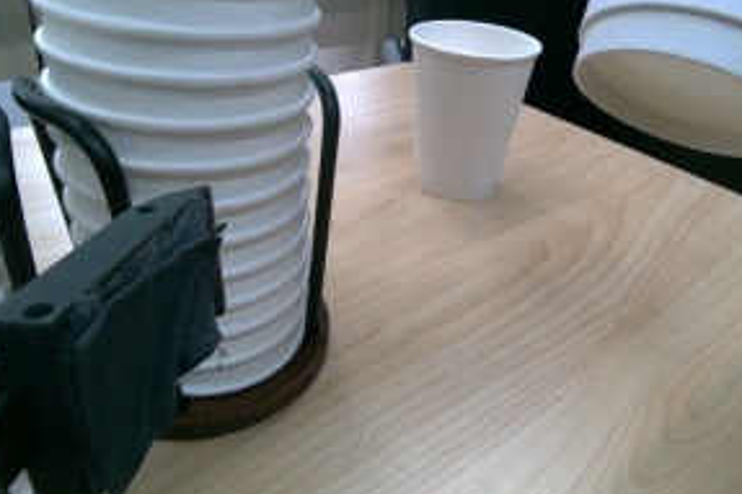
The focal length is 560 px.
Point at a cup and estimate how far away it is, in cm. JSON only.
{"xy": [461, 73], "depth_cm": 34.9}
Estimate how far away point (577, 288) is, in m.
0.33
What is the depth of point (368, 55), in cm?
207.4
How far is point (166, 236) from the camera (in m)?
0.08
